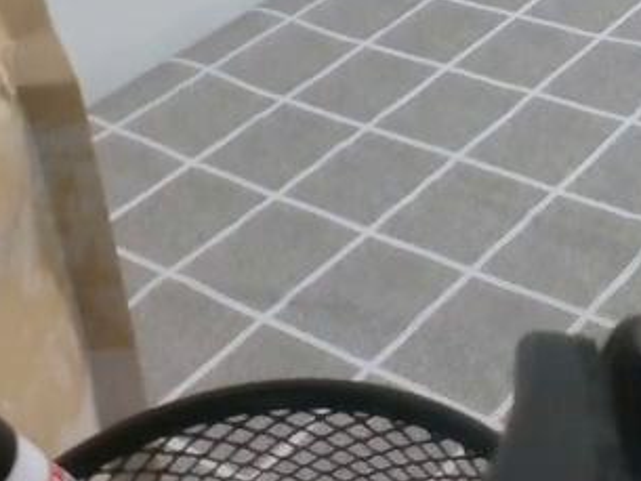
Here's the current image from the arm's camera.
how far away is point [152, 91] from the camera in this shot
49.4 cm
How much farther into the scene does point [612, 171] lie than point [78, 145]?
19.2 cm
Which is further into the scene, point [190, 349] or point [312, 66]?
Point [312, 66]
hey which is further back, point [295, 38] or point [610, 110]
Point [295, 38]
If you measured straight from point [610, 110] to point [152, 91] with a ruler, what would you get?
17.5 cm
